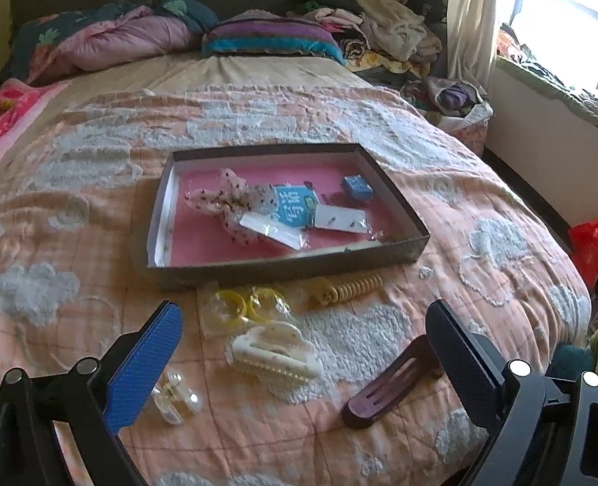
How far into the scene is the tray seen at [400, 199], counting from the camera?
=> 37.6 centimetres
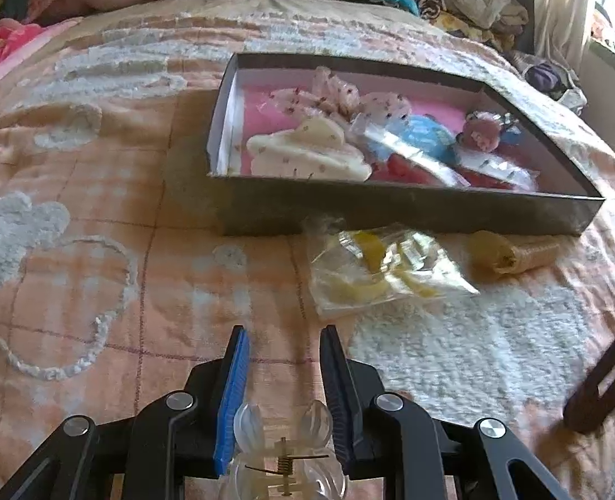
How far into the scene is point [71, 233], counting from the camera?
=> 16.8 centimetres
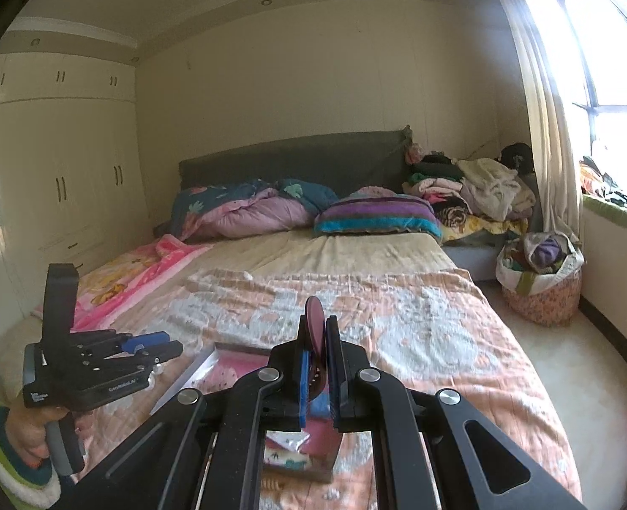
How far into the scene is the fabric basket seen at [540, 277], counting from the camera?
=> 94.8 centimetres
